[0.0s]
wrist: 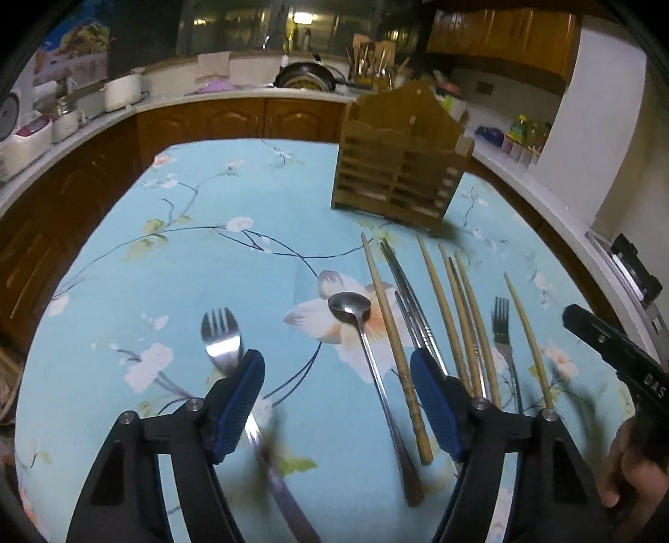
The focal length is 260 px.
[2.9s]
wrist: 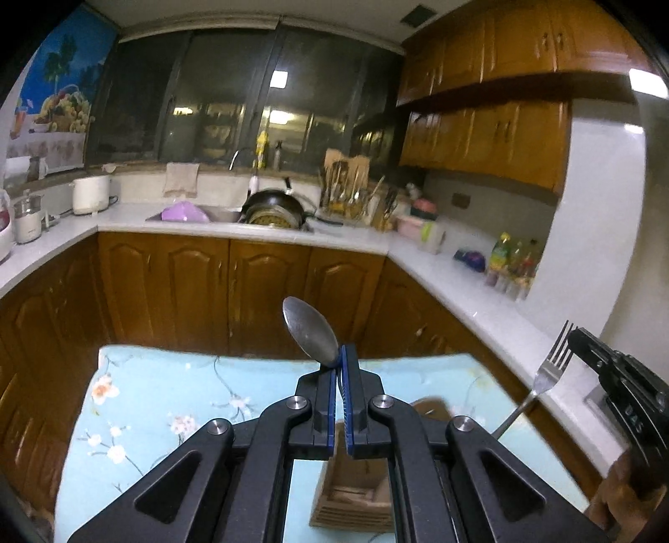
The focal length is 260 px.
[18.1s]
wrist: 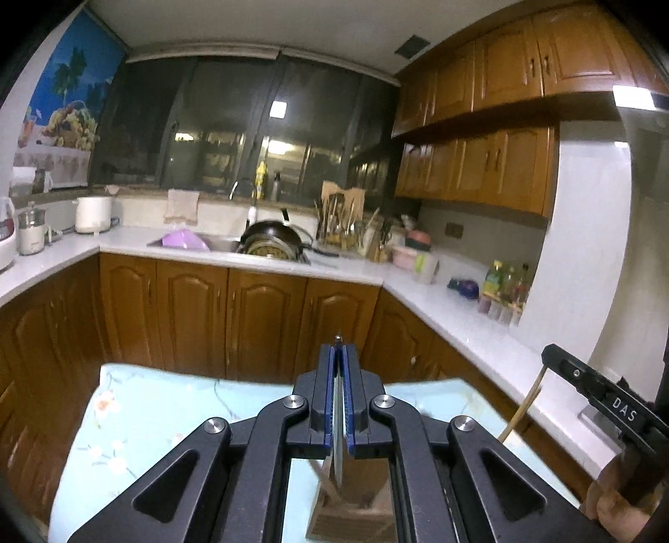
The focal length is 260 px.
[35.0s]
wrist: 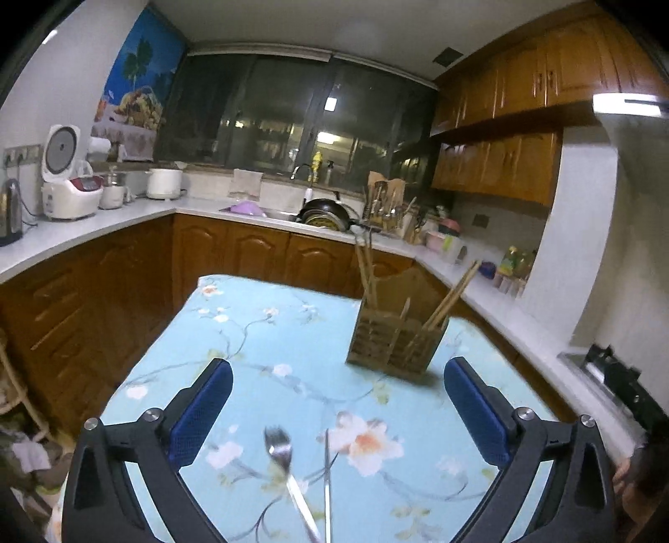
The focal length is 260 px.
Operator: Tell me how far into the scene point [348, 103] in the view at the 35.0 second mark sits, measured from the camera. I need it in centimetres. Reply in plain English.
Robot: Measured from the camera, point [348, 103] in the view at the 35.0 second mark is 164.8 centimeters away.
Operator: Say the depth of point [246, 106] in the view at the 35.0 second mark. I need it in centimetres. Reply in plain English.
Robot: Point [246, 106] in the view at the 35.0 second mark sits 164.0 centimeters from the camera.
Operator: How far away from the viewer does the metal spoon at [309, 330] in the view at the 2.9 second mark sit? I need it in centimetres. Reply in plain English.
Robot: The range from the camera to the metal spoon at [309, 330] in the view at the 2.9 second mark is 11.4 centimeters.
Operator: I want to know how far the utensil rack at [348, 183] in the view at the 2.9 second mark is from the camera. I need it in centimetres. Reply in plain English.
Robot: The utensil rack at [348, 183] in the view at the 2.9 second mark sits 144.1 centimeters from the camera.
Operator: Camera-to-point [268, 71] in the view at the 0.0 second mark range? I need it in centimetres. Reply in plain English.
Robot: The distance from the camera to point [268, 71] in the view at the 0.0 second mark is 111.4 centimeters.
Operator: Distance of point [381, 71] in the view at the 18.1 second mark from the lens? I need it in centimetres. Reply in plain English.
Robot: Point [381, 71] in the view at the 18.1 second mark sits 132.3 centimeters from the camera.
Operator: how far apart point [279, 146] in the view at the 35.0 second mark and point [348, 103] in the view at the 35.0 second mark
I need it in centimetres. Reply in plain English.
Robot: The Euclidean distance from point [279, 146] in the view at the 35.0 second mark to point [348, 103] in the view at the 35.0 second mark measures 62.3 centimeters.
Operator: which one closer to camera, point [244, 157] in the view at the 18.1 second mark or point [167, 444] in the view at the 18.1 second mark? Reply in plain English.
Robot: Out of point [244, 157] in the view at the 18.1 second mark and point [167, 444] in the view at the 18.1 second mark, closest to the camera is point [167, 444] in the view at the 18.1 second mark.
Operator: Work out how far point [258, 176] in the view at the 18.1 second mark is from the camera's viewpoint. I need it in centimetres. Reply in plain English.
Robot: Point [258, 176] in the view at the 18.1 second mark has a depth from the camera of 148.2 centimeters.
